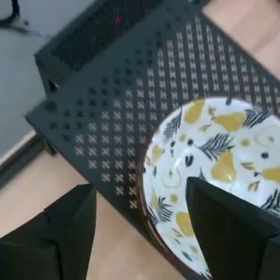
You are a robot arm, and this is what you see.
Along the gripper's pointing direction, would the cream floral mini bowl seen at (230, 164) lie beyond a 19 centimeters advance? Yes or no?

no

Left or right: where is the cream floral mini bowl seen at (230, 164) relative to the jaws?

right

